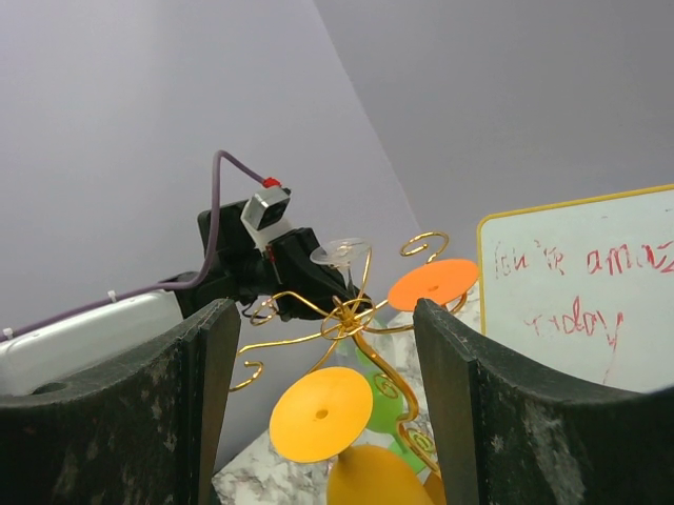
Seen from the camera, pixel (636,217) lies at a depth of 49.3 centimeters.
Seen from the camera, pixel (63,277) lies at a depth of 66.2 centimeters.
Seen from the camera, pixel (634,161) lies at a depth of 57.8 centimeters.
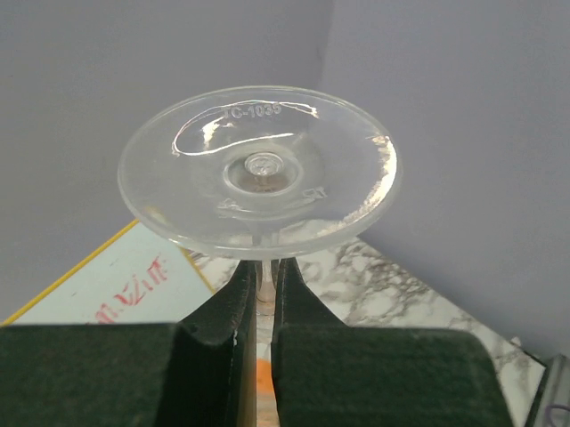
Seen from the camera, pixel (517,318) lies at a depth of 77.2 centimeters.
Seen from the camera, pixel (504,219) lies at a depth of 69.5 centimeters.
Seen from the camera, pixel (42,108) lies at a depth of 42.8 centimeters.
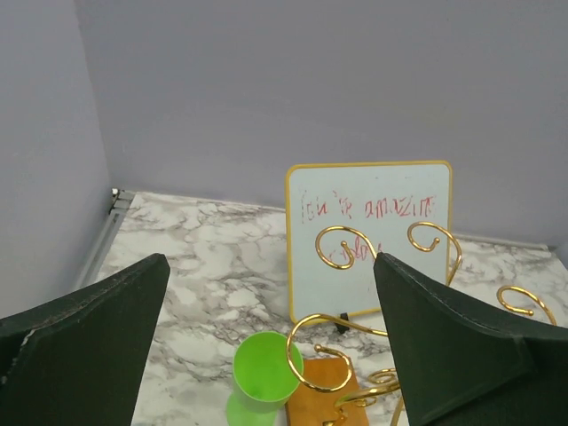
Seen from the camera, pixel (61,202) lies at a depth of 57.0 centimeters.
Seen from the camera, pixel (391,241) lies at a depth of 65.3 centimeters.
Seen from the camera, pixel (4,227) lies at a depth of 43.3 centimeters.
